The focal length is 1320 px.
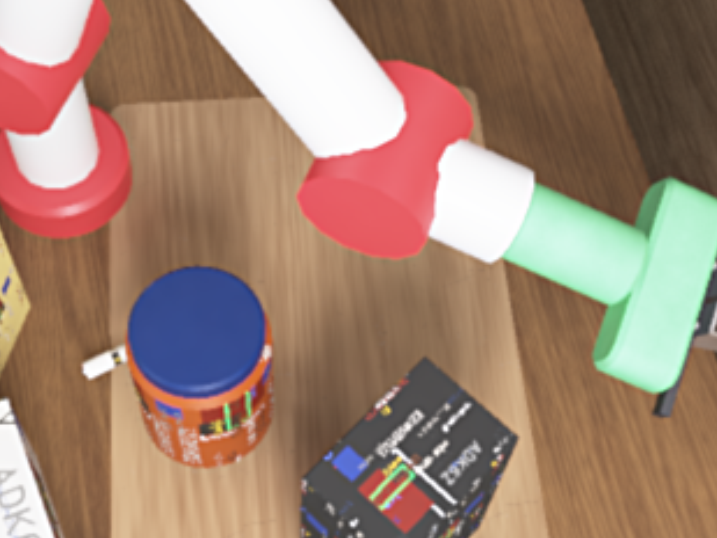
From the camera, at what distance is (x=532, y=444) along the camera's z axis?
2.627 feet

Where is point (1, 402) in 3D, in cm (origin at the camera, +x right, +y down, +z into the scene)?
(-18.9, 7.1, 69.7)

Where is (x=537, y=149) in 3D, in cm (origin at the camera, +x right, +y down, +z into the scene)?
(12.2, -8.1, 89.9)

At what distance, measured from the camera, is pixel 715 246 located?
0.685 meters

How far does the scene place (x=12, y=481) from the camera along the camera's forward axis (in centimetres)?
67.8

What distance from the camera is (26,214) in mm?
824

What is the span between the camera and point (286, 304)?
2.742 feet

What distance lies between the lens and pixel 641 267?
2.192 feet

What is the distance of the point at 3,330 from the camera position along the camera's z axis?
0.789 metres

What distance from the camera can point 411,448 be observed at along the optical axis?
633 mm

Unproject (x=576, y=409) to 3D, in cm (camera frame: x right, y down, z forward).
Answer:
(13.4, 8.6, 81.3)

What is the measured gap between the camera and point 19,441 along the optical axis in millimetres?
688
